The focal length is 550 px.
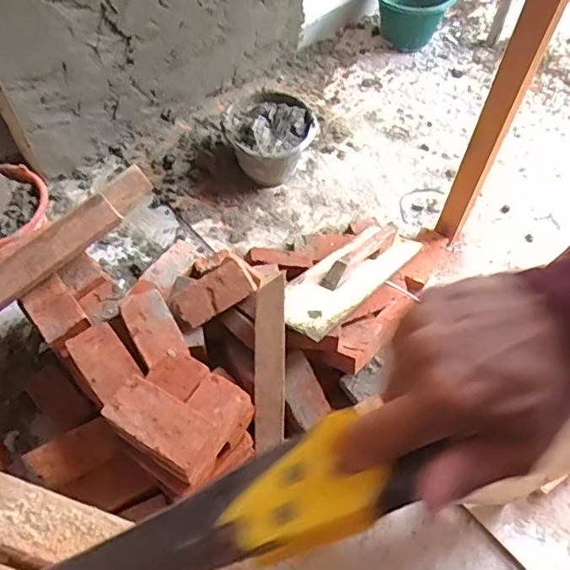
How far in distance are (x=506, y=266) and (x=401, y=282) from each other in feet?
1.06

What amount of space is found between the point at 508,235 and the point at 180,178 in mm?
889

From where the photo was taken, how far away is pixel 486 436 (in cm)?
24.1

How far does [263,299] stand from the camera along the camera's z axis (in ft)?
3.34

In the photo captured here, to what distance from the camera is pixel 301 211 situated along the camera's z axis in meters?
1.47

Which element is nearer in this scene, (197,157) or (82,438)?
(82,438)

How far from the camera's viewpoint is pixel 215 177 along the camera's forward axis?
1500mm

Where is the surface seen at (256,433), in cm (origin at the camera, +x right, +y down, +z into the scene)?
(-5.4, 28.4, 104.8)

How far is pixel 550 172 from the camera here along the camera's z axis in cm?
160.3

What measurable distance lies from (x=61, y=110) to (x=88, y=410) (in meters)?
0.73

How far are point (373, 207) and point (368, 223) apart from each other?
0.09 meters

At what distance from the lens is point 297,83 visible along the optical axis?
1.67 m

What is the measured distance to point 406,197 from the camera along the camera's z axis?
1.49 m

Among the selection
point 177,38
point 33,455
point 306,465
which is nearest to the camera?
point 306,465

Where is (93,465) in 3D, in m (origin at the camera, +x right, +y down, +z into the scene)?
(-0.340, 0.319, 0.975)

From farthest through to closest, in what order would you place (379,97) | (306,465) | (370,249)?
(379,97) > (370,249) > (306,465)

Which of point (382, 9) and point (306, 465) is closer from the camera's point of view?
point (306, 465)

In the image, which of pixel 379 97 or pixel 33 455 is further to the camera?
pixel 379 97

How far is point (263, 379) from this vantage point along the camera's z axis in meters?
1.04

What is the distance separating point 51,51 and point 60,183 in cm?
36.3

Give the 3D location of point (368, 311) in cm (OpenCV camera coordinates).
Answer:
(17.3, 5.5, 114.6)

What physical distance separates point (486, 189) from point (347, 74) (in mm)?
550

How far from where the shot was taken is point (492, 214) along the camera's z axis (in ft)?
4.83
